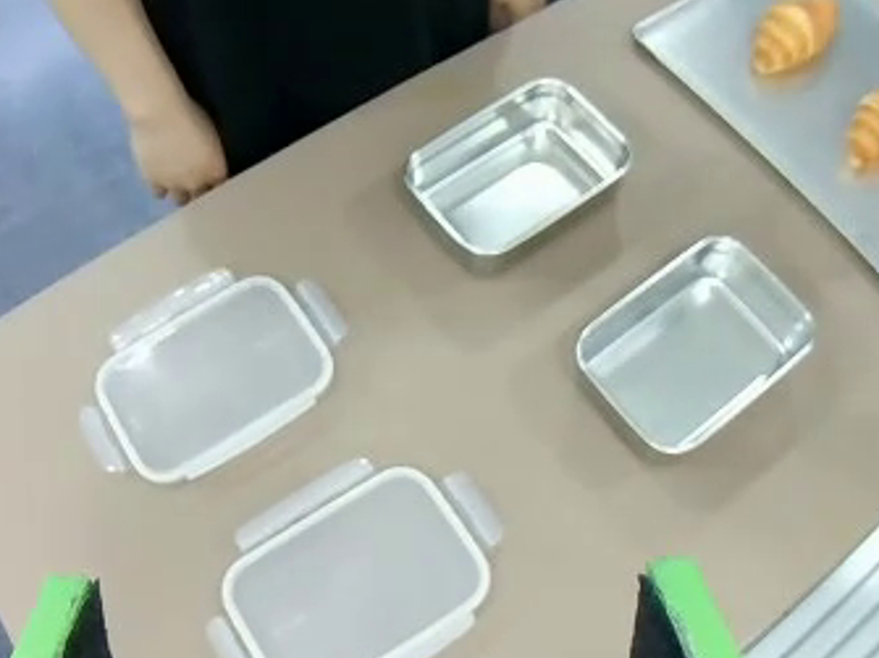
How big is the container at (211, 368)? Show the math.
Real span ≈ 23.6 cm
Opposite edges: (90, 443), (329, 300)
Span in the image = √((329 - 90)² + (443 - 300)²) = 279 px
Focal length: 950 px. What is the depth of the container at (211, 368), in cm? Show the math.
Distance = focal length × real span / span in the image = 950 × 23.6 / 279 = 80.4 cm
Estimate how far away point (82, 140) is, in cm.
206.7
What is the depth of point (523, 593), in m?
0.700
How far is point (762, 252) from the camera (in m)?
0.817
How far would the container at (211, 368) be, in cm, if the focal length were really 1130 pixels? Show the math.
Distance = focal length × real span / span in the image = 1130 × 23.6 / 279 = 95.6 cm
